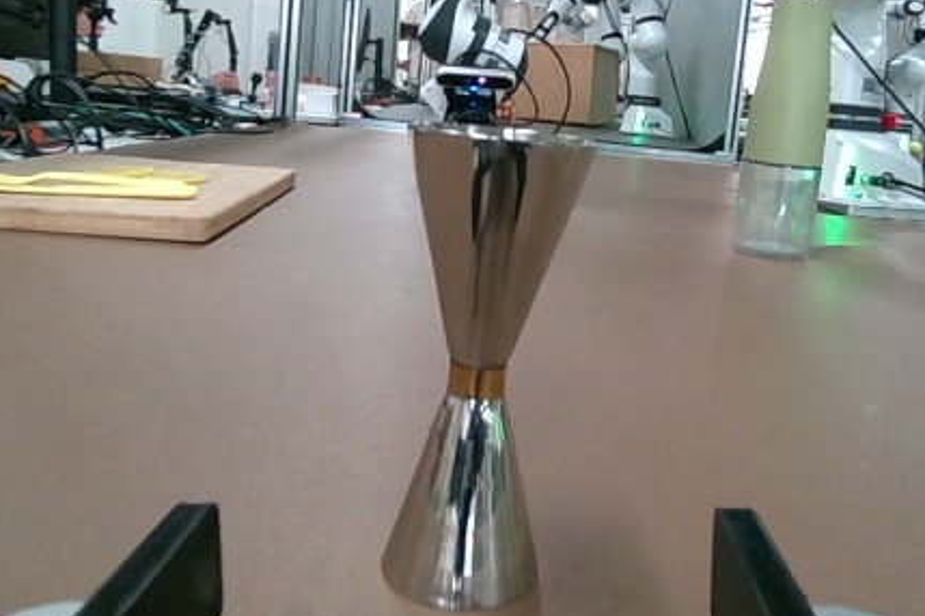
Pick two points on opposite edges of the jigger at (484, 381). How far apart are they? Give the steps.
Actual size ≈ 11.8 cm
Edge pixels: (468, 608), (504, 127)
Apparent size = √((504 - 468)² + (608 - 127)²) = 482 px
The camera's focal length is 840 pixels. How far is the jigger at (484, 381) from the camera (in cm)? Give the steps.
Depth = focal length · actual size / apparent size = 840 · 11.8 / 482 = 20.6 cm
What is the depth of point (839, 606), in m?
0.219
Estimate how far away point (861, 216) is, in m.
1.148
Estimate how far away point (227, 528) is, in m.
0.228
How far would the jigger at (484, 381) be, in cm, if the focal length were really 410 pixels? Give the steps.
Depth = focal length · actual size / apparent size = 410 · 11.8 / 482 = 10.0 cm
